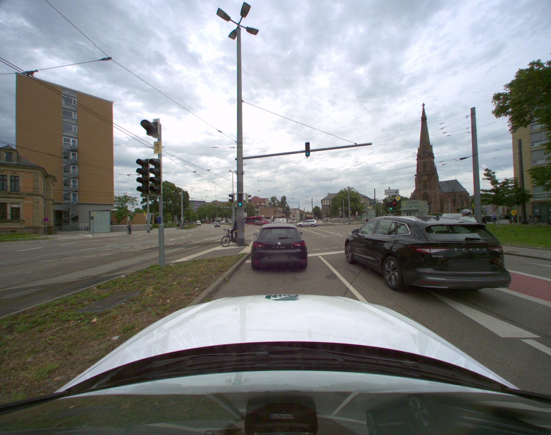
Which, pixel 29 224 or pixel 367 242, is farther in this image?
pixel 29 224

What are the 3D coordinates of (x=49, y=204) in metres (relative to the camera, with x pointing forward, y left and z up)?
(38.35, 42.75, 2.24)

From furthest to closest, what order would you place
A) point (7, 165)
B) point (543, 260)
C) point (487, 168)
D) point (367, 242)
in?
point (7, 165), point (487, 168), point (543, 260), point (367, 242)

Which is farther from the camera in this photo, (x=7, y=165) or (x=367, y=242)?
(x=7, y=165)

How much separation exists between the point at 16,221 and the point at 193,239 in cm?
3310

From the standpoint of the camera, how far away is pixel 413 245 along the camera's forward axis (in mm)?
3905

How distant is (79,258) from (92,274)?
198 inches

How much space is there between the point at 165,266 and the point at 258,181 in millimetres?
21858

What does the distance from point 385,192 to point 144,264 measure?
1918 centimetres

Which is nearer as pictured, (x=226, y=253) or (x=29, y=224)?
(x=226, y=253)

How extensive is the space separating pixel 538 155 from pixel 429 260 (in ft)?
156

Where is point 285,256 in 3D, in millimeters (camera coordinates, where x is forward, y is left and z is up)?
(5727, -181, -1115)

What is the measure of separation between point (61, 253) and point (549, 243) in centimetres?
2623

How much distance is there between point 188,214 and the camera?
62.8 m

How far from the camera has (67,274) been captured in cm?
672

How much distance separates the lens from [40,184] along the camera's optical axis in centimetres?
3324

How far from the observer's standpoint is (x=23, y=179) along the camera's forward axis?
32.0 metres

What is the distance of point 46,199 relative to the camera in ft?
125

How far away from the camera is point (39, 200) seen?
32.9 metres

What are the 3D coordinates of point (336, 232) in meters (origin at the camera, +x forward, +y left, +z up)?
(24.42, -6.77, -1.89)

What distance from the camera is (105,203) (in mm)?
60075

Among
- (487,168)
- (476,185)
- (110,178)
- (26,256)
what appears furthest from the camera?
(110,178)

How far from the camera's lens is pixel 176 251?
37.9 ft
